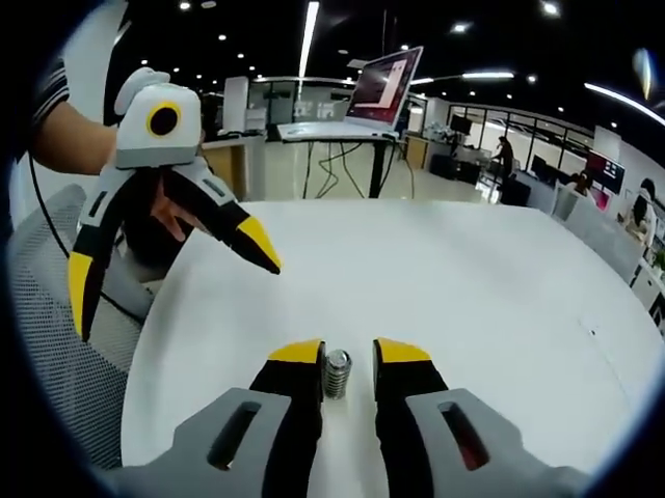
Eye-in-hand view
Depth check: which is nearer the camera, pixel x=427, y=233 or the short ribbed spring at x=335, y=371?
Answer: short ribbed spring at x=335, y=371
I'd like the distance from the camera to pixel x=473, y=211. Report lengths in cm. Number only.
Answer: 51.2
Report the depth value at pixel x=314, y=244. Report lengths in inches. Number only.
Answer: 12.6
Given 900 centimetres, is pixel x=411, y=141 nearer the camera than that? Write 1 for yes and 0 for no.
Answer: 1
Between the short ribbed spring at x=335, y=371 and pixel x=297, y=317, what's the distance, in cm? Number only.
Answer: 10.0
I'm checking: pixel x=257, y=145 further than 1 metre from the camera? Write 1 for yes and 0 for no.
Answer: 1
